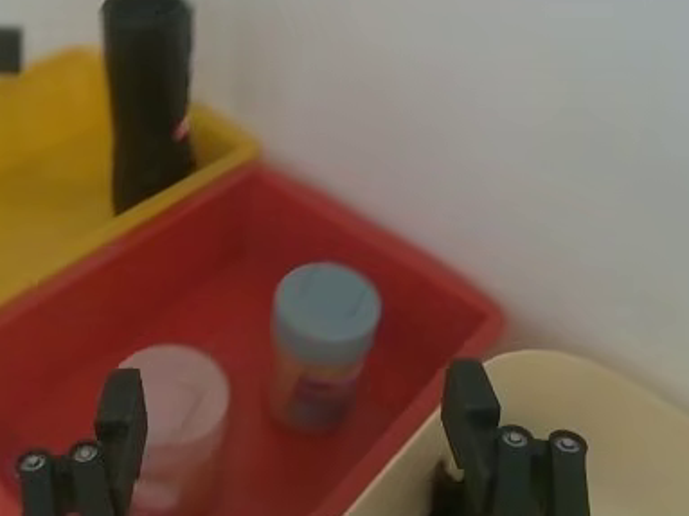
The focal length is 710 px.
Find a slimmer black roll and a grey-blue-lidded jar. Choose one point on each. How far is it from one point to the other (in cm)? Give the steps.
Slimmer black roll: pixel (148, 24), depth: about 34.6 cm
Grey-blue-lidded jar: pixel (328, 308), depth: about 32.5 cm
Gap across the image: about 16.2 cm
Depth gap = 34.6 - 32.5 = 2.1 cm
Straight-line distance = sqrt(gap across the image^2 + depth gap^2) = sqrt(16.2^2 + 2.1^2) = 16.3 cm
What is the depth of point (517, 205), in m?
0.350
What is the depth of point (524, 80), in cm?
31.8
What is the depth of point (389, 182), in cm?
39.0
